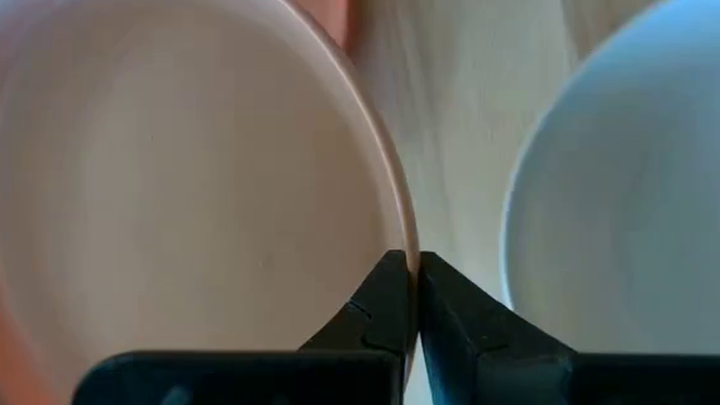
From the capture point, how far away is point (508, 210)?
16.8 cm

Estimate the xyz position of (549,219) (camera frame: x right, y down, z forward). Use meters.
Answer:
(0.084, 0.008, 0.177)

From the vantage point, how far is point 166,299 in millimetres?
141

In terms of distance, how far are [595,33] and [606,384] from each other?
0.175 meters

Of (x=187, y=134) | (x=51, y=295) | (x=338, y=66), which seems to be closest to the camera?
(x=338, y=66)

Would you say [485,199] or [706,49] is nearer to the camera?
[706,49]

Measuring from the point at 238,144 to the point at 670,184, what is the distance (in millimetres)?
165

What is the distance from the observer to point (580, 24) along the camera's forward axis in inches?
6.65

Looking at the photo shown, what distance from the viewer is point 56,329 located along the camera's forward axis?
154mm

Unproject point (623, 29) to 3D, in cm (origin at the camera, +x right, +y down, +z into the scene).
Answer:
(9.0, -5.9, 13.5)

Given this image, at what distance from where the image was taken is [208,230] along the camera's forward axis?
5.23 inches

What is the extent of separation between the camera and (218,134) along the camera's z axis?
127mm

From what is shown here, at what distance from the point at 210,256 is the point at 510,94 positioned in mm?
148

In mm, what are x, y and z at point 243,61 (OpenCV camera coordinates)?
(-33, -41, 119)

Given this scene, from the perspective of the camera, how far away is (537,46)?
18.0 centimetres

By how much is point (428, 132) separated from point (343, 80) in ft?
0.400

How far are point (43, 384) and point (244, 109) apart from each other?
13.0 centimetres

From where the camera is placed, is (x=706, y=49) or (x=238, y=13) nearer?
(x=238, y=13)

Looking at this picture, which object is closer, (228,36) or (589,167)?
(228,36)

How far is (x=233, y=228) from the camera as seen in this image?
0.130m

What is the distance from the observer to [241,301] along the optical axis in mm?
132

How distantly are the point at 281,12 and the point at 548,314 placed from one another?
6.74 inches

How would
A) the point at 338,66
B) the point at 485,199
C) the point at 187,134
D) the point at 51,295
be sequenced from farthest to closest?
the point at 485,199
the point at 51,295
the point at 187,134
the point at 338,66
